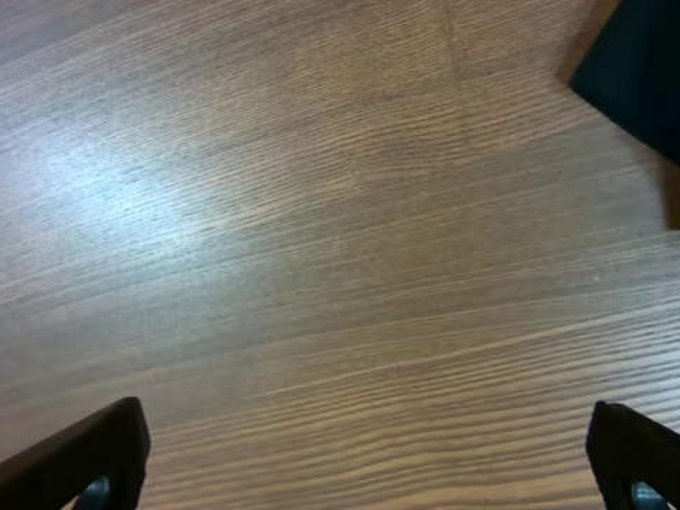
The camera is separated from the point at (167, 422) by 36.2 cm.
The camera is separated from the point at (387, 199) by 29.3 cm.
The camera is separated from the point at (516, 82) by 26.3 cm.
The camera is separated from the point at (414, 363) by 31.2 cm.
